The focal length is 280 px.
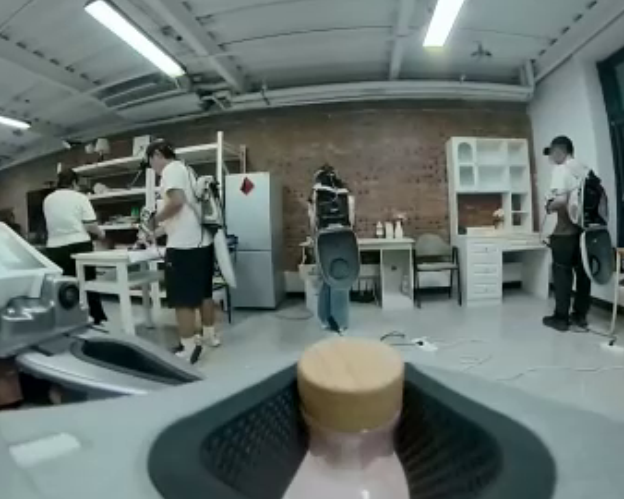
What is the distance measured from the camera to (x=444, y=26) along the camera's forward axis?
1666 millimetres

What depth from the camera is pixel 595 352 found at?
123.9 cm

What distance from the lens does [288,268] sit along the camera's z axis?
11.821 ft

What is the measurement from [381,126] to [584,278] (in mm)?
2729

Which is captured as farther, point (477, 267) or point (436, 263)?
point (436, 263)

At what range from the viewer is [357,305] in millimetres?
3051

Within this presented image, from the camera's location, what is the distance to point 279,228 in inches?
132.58

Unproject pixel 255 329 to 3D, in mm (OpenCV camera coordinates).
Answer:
(-521, 731, 2549)

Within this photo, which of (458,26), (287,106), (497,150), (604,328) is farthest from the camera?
(287,106)

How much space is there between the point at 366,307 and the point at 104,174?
4.33 metres

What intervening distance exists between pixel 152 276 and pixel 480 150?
3.56m

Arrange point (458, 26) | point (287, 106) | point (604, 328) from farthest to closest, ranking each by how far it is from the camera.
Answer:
point (287, 106) > point (458, 26) > point (604, 328)

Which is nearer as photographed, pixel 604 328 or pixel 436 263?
pixel 604 328

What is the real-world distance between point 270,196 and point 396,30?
6.800ft

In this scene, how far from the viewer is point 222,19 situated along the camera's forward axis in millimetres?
2093

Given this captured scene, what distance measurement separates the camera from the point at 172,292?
1876mm

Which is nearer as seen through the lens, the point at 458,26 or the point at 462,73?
the point at 458,26

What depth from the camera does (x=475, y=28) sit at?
1.98m

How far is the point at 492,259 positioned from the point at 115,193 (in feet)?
14.81

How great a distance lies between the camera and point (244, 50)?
2.58 m

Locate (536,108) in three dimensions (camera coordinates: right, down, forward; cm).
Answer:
(279.4, -178.3, 257.7)

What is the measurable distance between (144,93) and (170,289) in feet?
8.78

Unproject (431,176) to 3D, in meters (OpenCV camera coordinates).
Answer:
(1.431, -0.884, 3.105)
